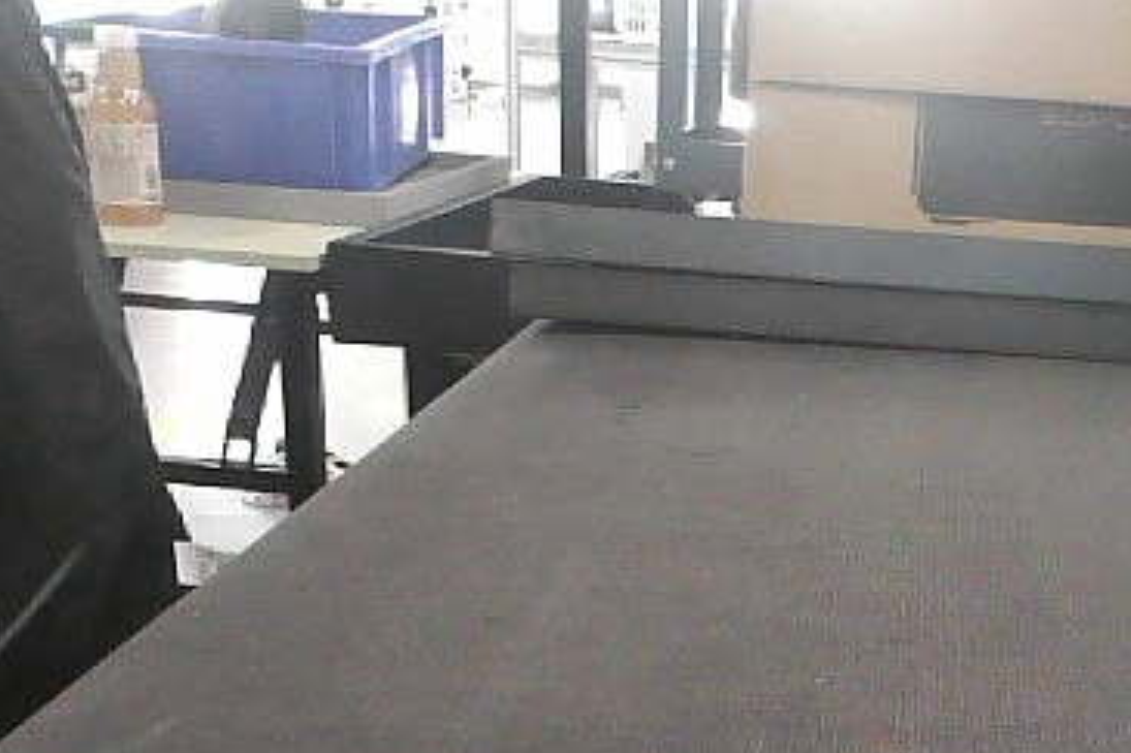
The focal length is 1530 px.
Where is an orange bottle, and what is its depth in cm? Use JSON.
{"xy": [128, 128], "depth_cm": 139.8}
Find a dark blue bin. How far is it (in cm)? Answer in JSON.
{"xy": [286, 97], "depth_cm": 146.2}
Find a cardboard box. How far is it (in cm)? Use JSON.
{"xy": [1117, 79], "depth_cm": 94.5}
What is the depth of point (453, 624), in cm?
55.1
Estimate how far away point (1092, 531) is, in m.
0.677
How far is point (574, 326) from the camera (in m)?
0.994
